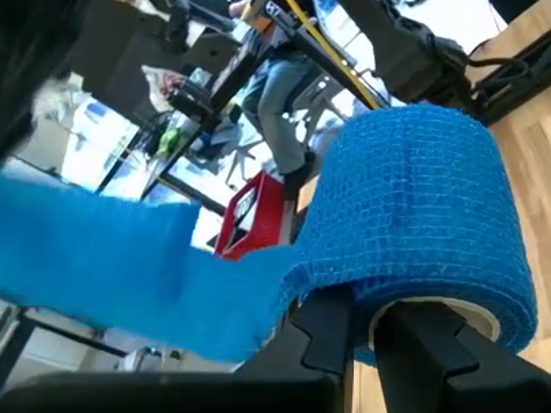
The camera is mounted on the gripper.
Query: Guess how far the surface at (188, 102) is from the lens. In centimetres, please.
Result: Close to 220.1 cm.
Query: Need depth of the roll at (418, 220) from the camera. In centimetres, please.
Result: The depth is 9.0 cm.
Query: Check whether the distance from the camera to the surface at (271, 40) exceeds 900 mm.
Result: Yes.
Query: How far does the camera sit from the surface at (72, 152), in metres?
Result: The camera is 3.900 m from the surface at (72, 152).
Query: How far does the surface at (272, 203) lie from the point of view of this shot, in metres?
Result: Looks like 2.763 m.
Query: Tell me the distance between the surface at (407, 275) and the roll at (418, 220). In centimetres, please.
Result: About 1.3 cm.
